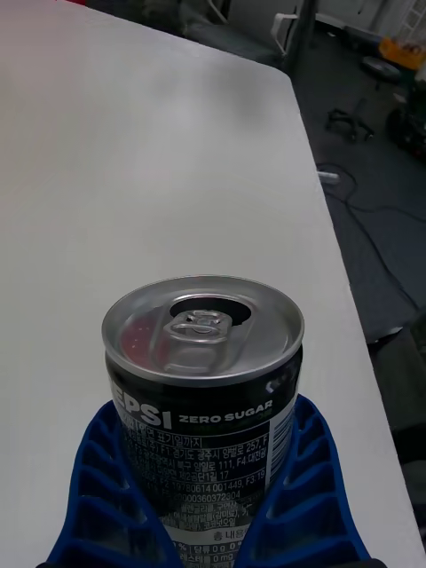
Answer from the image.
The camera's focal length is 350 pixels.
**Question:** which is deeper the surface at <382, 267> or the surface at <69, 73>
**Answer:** The surface at <382, 267>, it's more distant.

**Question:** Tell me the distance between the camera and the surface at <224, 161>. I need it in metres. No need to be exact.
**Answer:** 0.43 meters or so.

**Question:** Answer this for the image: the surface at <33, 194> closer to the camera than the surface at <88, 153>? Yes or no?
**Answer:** Yes

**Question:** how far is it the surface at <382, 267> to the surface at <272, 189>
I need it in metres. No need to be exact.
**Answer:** The distance is about 1.63 meters.

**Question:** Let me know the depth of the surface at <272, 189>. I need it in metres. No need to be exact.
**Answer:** Close to 0.42 meters.

